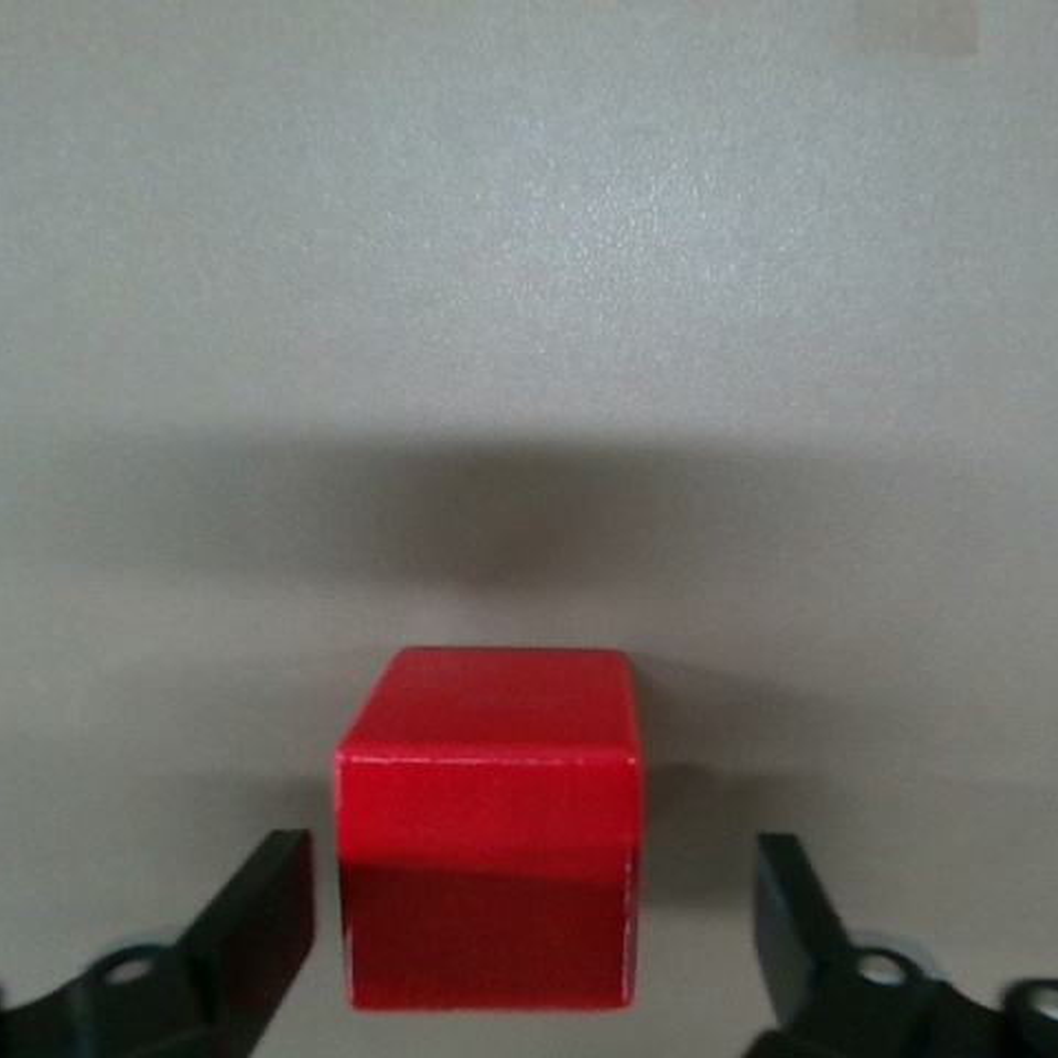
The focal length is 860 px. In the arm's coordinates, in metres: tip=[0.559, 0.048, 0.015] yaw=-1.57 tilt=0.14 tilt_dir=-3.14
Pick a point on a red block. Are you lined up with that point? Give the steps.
Red block: pixel (490, 860)
Spot straight below the gripper: (535, 861)
Gap right in the image ≈ -0.005 m
Gap up in the image ≈ 0.015 m
Image right, in the arm's axes = (cos(yaw), sin(yaw)) = (cos(-1.57), sin(-1.57)) = (0.001, -1.000)
Image up, in the arm's axes = (-sin(yaw), cos(yaw)) = (1.000, 0.001)
Move = gap right × image right + gap up × image up = -0.005 × (0.001, -1.000) + 0.015 × (1.000, 0.001) = (0.015, 0.005) m
Goal = tip + move = (0.559, 0.048) + (0.015, 0.005) = (0.574, 0.053) m
Distance to move = √(0.015² + 0.005²) = 0.016 m
Lined up (within 0.02 m)? 0.016 < 0.02, so yes
